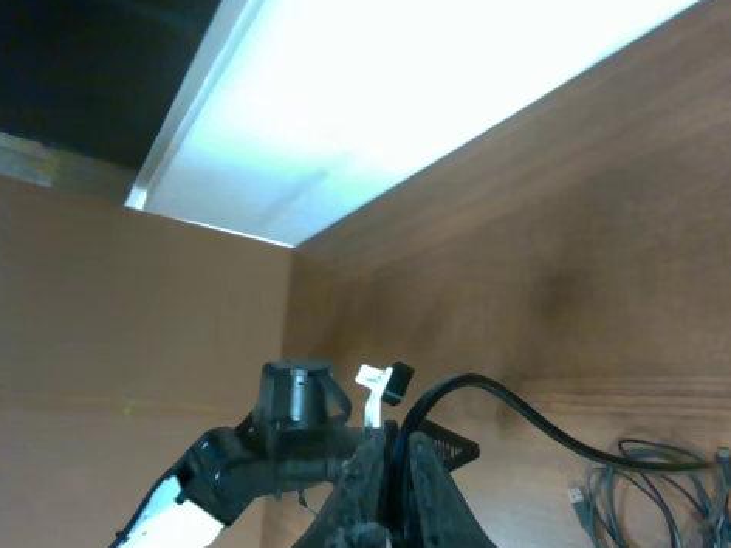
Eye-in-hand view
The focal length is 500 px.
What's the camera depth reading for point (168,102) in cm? about 90.2 cm
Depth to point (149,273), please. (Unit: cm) about 113.5 cm
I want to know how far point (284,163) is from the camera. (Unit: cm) about 91.4 cm
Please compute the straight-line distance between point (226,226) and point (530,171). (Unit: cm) about 78.1 cm
